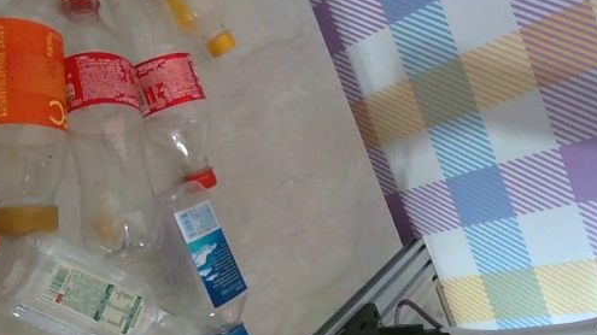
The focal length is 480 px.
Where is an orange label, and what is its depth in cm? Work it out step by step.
Position in the image: (18, 53)
Endpoints: (19, 19), (19, 123)
Apparent size = 123 − 19 = 104 px
Real size ≈ 7.5 cm
Distance = focal length × real size / apparent size = 480 × 7.5 / 104 = 34.6 cm
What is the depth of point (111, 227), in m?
0.390
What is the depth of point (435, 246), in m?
0.830
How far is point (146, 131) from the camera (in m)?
0.447
